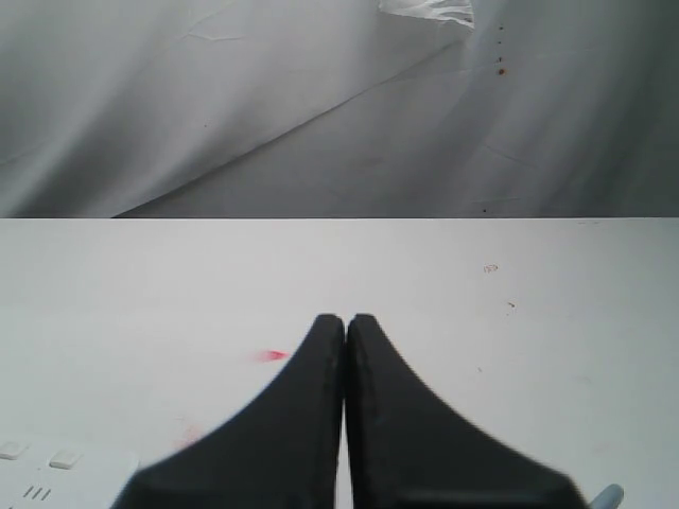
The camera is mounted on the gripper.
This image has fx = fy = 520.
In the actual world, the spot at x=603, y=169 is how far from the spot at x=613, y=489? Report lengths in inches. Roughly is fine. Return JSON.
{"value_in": 24}

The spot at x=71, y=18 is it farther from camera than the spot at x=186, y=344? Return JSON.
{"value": true}

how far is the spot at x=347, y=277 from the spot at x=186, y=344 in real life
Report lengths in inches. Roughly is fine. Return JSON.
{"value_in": 7}

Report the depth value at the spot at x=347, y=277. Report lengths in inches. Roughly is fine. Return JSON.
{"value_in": 21}

